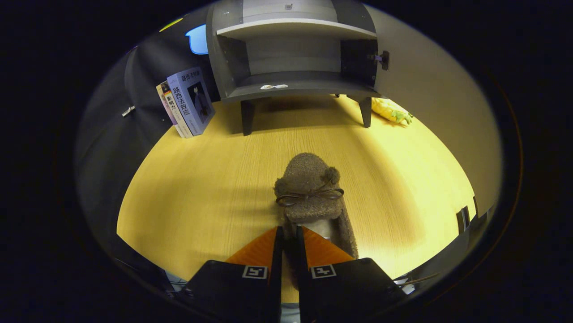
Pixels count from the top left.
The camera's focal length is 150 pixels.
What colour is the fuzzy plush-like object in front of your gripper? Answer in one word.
Brown
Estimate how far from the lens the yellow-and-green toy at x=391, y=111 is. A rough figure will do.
13 inches
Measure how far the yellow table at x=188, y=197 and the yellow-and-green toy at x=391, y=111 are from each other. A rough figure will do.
23 inches
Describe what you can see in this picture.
A gripper with two jaws is at a brown plush-like object on a light wooden surface, with a dark shelf unit on legs behind it, books standing to the left and a yellow-and-green item to the right.
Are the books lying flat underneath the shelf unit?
No, they stand to its left.
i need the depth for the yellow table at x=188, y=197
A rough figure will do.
10 inches
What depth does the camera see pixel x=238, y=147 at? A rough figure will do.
13 inches
